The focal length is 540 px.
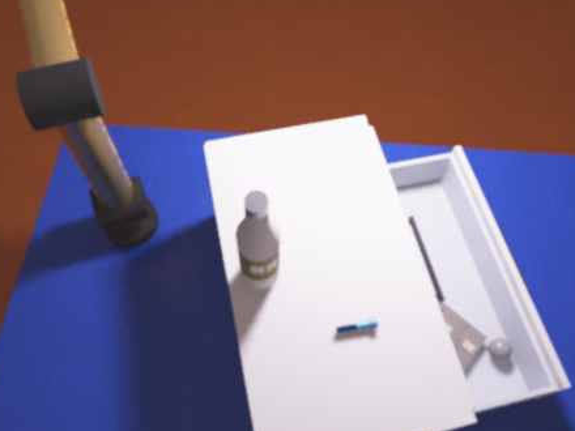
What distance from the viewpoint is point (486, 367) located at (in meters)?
1.04

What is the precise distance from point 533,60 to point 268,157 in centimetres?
205.8

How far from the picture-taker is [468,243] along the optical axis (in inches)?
44.77

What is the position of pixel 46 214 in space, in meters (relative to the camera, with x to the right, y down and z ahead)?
(-0.519, -0.003, 1.172)

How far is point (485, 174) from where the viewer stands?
124.3 centimetres

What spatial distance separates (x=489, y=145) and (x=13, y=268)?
1.92 metres

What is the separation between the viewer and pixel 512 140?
7.453 feet

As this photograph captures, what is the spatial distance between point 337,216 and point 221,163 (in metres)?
0.22

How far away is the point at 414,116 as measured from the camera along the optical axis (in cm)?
231.4

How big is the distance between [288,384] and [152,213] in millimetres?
527

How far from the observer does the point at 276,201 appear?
0.89 metres

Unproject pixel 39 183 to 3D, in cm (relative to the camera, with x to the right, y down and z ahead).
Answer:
(-97.1, -12.9, 212.6)

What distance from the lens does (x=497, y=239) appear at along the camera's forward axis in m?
1.03

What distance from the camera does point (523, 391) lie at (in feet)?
3.35

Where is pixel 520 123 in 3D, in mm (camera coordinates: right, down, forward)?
(1020, -404, 2313)

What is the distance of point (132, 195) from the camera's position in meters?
1.04
